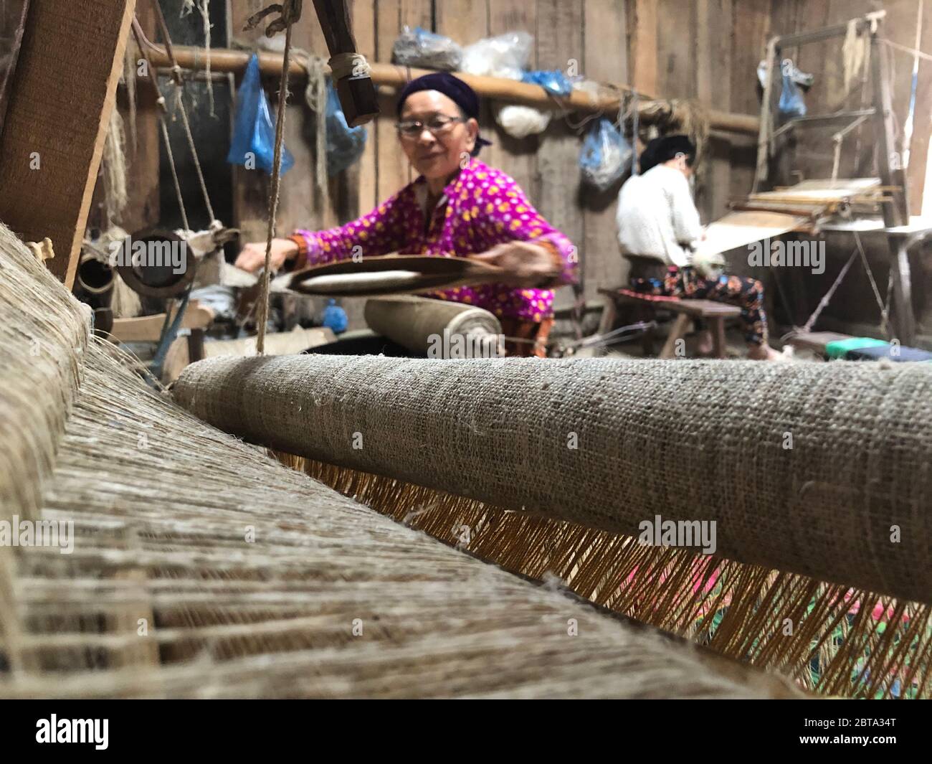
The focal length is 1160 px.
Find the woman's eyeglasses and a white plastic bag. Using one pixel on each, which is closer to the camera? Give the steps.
Woman's eyeglasses: at (429, 125), depth ≈ 223.6 cm
White plastic bag: at (499, 55), depth ≈ 333.1 cm
Comparison: 223.6 < 333.1
Closer: woman's eyeglasses
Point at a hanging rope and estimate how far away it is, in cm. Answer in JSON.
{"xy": [320, 115], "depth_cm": 298.8}
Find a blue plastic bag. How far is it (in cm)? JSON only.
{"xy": [254, 126], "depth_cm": 286.2}
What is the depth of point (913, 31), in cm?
361.3
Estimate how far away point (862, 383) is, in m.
1.210
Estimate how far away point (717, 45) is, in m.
3.953
